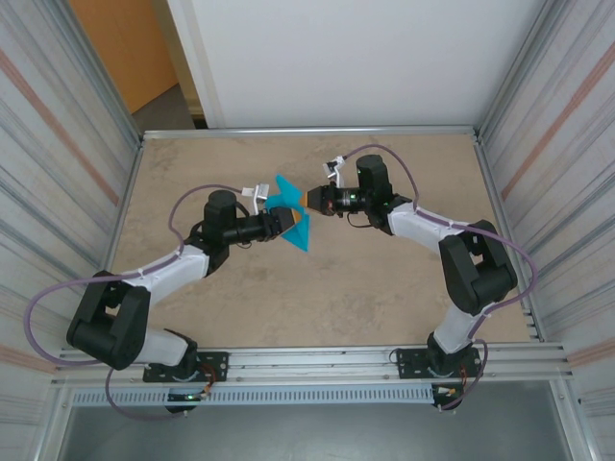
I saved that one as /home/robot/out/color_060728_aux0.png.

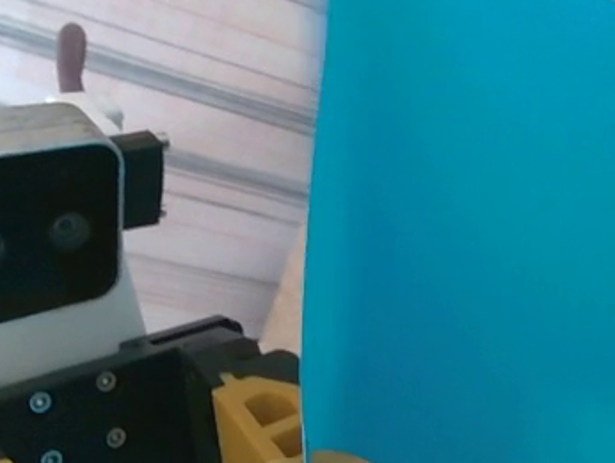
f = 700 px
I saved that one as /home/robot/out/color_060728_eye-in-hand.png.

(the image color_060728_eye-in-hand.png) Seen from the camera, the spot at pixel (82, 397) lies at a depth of 16.0 cm.
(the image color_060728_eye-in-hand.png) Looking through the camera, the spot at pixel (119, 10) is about 59.7 cm away.
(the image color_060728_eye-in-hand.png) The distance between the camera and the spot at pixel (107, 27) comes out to 60.1 cm.
